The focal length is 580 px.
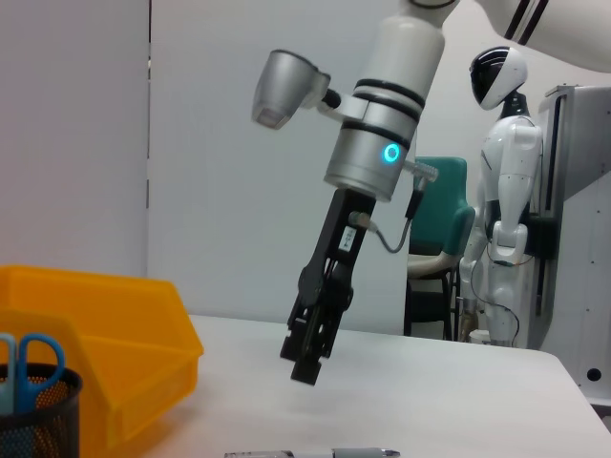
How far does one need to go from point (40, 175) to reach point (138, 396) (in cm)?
32.0

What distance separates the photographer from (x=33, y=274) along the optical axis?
0.565m

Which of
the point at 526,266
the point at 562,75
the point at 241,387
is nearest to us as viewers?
the point at 241,387

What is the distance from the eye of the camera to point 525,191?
1.848 meters

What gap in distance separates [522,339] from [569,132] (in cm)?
71.4

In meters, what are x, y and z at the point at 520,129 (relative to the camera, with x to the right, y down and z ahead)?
(0.714, -0.329, 1.885)

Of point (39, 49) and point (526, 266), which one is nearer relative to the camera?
point (39, 49)

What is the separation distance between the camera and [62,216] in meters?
0.683

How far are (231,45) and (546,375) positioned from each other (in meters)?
0.600

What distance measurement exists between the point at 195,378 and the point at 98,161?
357 mm

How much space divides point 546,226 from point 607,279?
25.9 centimetres

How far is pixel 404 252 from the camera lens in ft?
2.680

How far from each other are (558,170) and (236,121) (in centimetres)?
148.5

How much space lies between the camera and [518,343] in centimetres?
201.8

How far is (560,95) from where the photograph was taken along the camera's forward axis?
1.956 m

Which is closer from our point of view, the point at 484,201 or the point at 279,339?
the point at 279,339

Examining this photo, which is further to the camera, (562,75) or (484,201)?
(562,75)

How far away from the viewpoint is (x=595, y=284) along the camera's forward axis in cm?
194.8

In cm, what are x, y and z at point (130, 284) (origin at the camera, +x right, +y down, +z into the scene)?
(-15.4, 4.9, 53.5)

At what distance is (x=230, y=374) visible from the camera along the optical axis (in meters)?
0.640

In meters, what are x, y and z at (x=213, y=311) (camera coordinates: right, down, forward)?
(-0.130, 0.123, 0.890)

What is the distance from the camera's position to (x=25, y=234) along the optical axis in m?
0.619

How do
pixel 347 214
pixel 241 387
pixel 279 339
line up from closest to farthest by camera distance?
pixel 347 214
pixel 241 387
pixel 279 339
